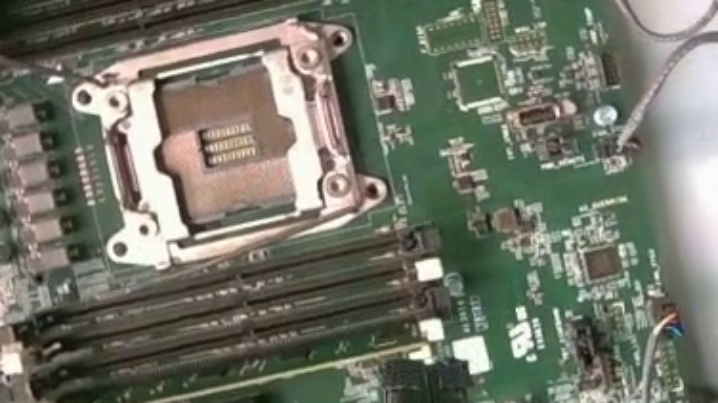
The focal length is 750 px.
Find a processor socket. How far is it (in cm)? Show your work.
Position in the image: (226, 134)
Endpoints: (112, 171), (341, 118)
Apparent span = √((341 − 112)² + (171 − 118)²) = 235 px
Real span ≈ 8.4 cm
Depth = focal length × real span ÷ apparent span = 750 × 8.4 ÷ 235 = 26.8 cm
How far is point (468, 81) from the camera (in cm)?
27.3
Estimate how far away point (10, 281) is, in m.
0.274
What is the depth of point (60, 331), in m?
0.271
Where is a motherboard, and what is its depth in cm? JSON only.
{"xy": [178, 165], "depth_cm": 27.0}
